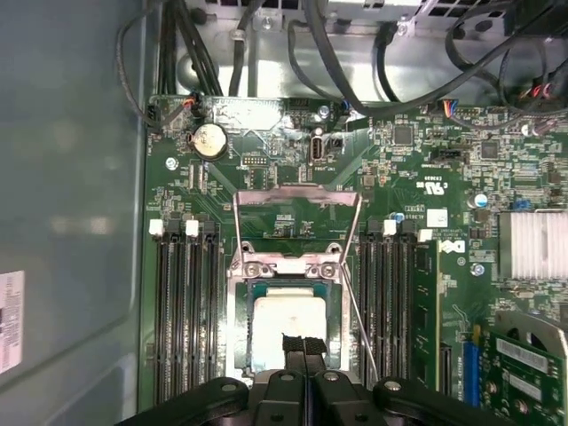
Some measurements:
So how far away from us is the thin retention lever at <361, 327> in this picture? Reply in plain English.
About 21.8 centimetres from the camera.
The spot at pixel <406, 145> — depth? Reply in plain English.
I'd estimate 22.7 centimetres.
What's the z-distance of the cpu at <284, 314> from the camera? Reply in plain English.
Approximately 21.0 centimetres.
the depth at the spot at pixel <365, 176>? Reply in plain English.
About 22.2 centimetres.
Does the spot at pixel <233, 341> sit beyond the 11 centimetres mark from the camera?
yep
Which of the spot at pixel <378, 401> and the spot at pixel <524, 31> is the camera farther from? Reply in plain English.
I'd go with the spot at pixel <524, 31>.
